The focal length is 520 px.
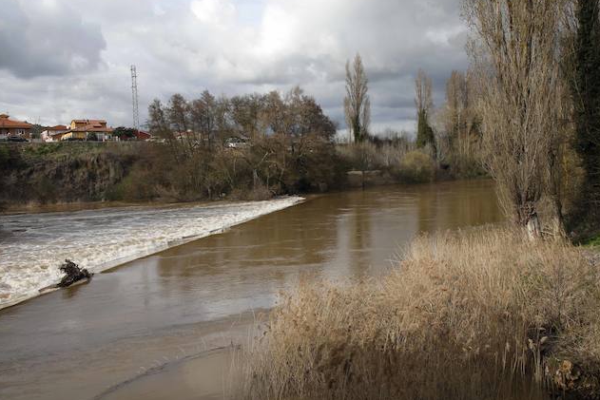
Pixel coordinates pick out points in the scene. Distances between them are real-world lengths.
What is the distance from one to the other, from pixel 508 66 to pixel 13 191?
45.1 metres

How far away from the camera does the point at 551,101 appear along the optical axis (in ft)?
42.4

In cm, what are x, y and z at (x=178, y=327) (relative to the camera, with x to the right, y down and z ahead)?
(-217, 228, 926)

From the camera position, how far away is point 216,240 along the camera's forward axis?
67.6ft

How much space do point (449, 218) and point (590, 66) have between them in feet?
31.1

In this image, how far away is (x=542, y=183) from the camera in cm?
1307

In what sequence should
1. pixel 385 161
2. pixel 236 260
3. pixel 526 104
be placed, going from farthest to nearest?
1. pixel 385 161
2. pixel 236 260
3. pixel 526 104

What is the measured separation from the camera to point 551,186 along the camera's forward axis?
567 inches

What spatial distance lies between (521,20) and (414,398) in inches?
438

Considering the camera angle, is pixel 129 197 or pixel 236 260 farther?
pixel 129 197

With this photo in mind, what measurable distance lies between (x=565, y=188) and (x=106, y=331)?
15.1 meters

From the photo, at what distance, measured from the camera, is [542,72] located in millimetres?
12762

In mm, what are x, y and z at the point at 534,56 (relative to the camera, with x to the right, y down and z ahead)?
(5969, -3643, 12994)

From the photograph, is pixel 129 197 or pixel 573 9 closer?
pixel 573 9

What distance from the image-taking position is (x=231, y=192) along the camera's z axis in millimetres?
45683

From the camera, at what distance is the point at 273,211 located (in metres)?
33.7

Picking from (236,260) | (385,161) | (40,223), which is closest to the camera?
(236,260)

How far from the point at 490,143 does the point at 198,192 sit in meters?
35.7

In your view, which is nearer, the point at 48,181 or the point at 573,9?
the point at 573,9

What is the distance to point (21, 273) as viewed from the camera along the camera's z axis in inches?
594

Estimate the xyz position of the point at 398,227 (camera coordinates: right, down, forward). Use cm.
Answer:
(417, 117, 2159)

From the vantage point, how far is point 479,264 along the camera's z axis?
828 cm

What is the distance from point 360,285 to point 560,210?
388 inches
